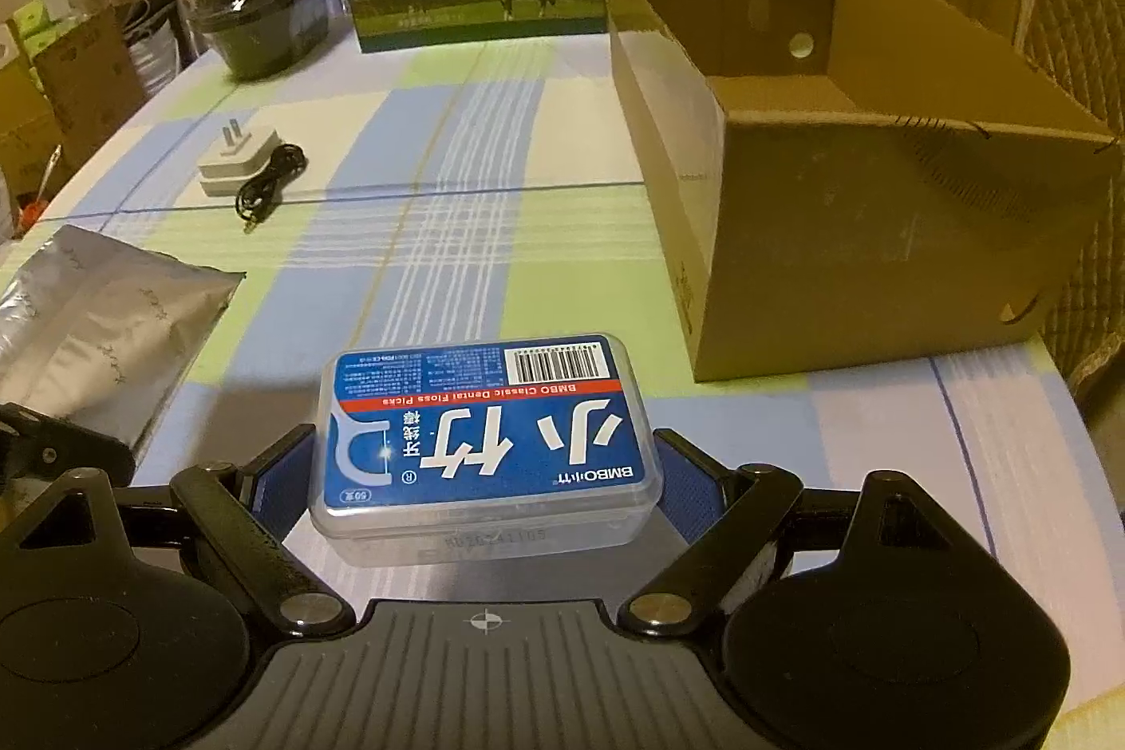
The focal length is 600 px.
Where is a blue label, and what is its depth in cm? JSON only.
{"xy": [533, 416], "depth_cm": 12.9}
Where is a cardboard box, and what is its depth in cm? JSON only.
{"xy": [866, 182], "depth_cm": 17.7}
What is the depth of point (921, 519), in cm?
6.6
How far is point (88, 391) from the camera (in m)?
0.167
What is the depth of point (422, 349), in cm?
14.4
